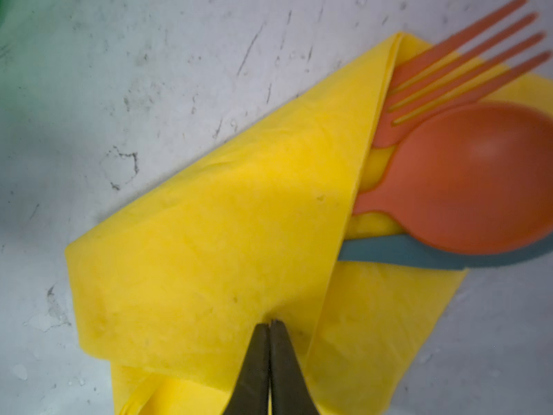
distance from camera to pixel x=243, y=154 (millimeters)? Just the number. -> 89
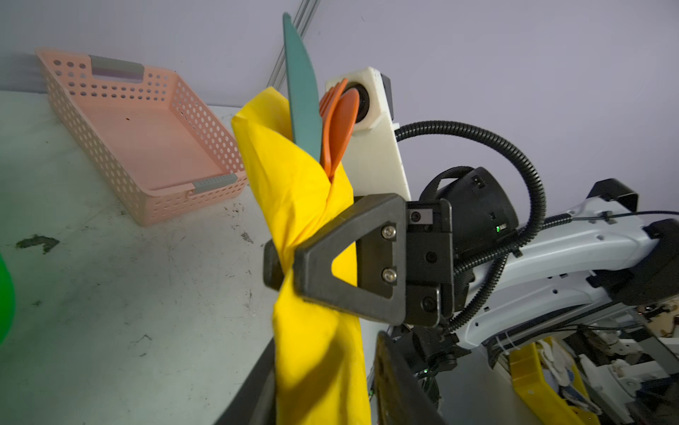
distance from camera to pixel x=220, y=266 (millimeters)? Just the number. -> 394
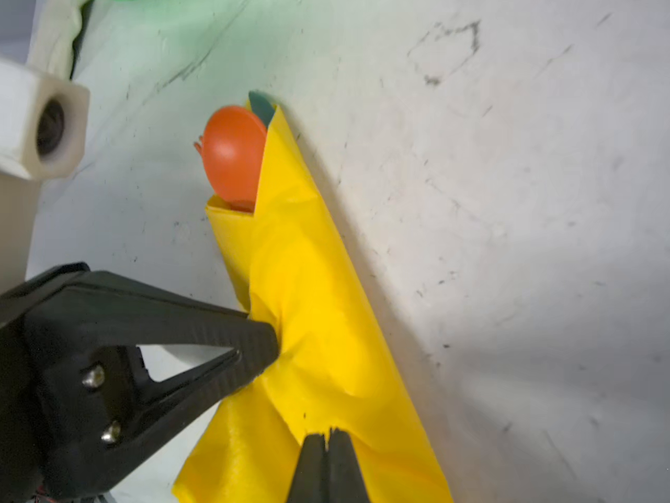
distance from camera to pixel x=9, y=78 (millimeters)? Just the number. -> 95
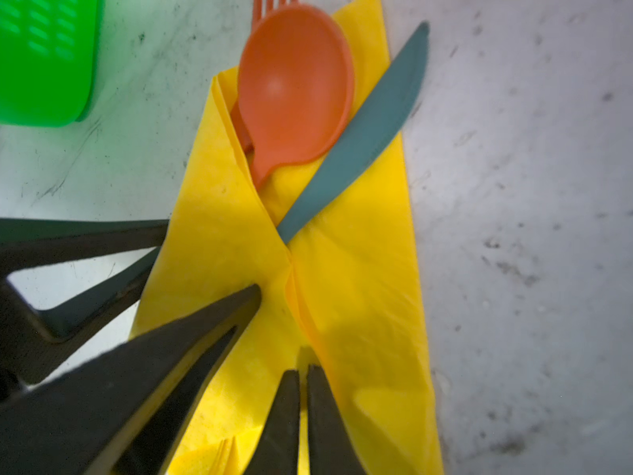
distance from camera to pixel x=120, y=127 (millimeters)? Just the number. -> 157
